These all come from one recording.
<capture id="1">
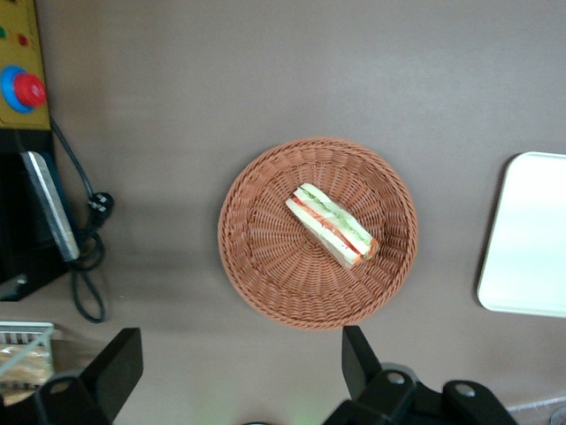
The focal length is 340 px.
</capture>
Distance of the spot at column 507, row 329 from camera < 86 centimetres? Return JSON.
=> {"estimate": true}
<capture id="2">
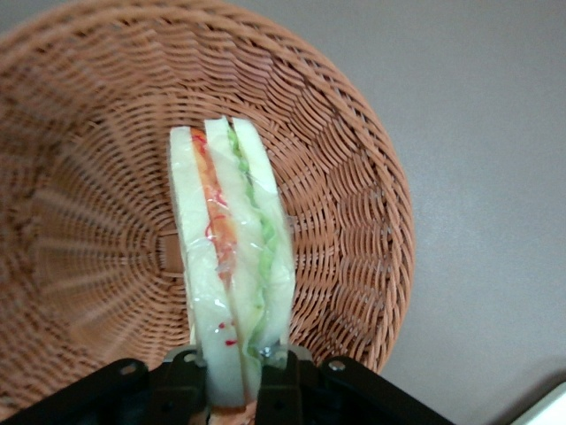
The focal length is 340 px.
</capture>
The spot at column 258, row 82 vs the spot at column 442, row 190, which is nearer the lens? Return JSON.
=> {"estimate": "spot at column 258, row 82"}
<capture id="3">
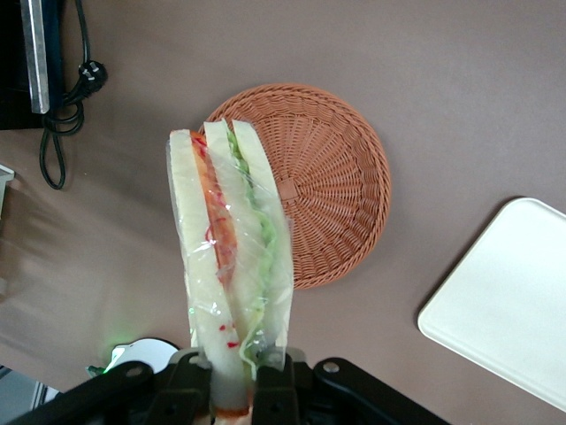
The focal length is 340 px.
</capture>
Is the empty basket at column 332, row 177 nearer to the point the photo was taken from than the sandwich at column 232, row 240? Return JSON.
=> {"estimate": false}
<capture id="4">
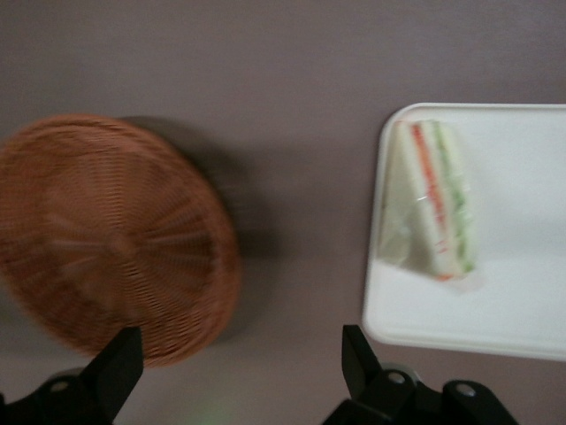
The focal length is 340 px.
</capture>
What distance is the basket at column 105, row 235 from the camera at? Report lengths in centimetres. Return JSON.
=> {"estimate_cm": 40.5}
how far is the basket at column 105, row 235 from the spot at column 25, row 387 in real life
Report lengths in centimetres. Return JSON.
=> {"estimate_cm": 33.1}
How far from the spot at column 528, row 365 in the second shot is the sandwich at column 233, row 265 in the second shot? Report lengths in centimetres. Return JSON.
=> {"estimate_cm": 28.8}
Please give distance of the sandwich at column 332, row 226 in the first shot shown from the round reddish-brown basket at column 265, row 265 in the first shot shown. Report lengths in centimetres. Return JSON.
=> {"estimate_cm": 13.9}
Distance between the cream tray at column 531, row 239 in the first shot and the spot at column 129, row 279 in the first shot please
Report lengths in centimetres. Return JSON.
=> {"estimate_cm": 67.1}
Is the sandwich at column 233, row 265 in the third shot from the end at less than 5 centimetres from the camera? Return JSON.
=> {"estimate": false}
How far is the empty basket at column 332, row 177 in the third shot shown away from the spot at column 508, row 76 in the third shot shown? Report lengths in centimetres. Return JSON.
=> {"estimate_cm": 26.2}
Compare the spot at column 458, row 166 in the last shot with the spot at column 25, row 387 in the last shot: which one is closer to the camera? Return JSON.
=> {"estimate": "spot at column 458, row 166 in the last shot"}
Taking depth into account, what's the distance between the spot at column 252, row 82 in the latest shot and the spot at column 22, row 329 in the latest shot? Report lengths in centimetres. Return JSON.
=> {"estimate_cm": 47.7}
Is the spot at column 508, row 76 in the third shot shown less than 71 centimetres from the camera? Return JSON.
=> {"estimate": true}
